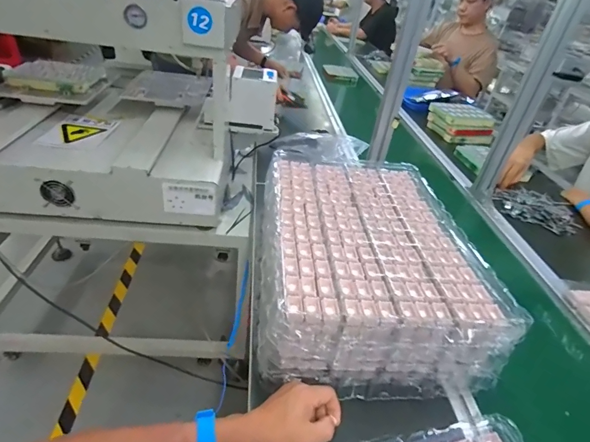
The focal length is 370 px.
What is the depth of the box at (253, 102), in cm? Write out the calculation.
Edge pixels: (252, 67), (252, 130)
True span ≈ 18.7 cm
Apparent span = 130 − 67 = 63 px
Depth = focal length × true span ÷ apparent span = 370 × 18.7 ÷ 63 = 109.8 cm
